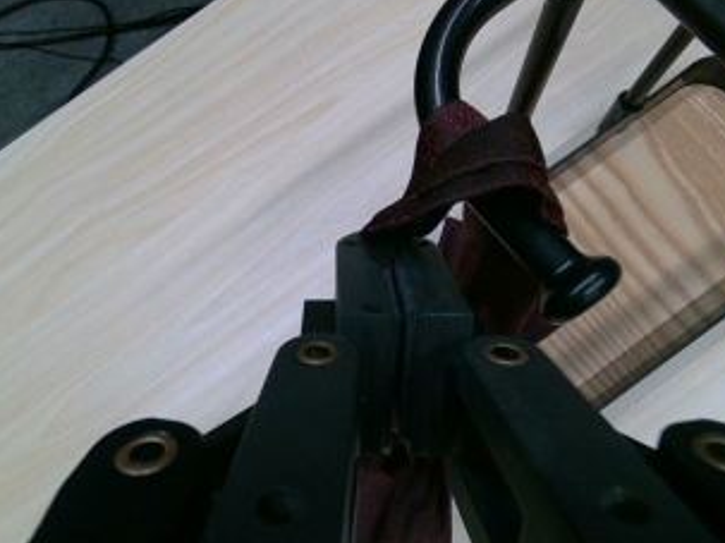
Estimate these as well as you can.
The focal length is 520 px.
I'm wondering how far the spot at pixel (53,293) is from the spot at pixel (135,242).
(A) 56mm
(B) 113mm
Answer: A
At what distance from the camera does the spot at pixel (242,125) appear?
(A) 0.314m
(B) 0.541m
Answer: A
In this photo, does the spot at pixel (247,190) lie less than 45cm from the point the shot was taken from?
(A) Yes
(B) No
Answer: A
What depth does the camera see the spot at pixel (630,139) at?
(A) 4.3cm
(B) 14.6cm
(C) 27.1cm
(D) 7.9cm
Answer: C
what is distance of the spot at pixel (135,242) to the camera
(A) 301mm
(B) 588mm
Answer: A
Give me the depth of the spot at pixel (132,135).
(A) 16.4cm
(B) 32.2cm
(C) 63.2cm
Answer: B
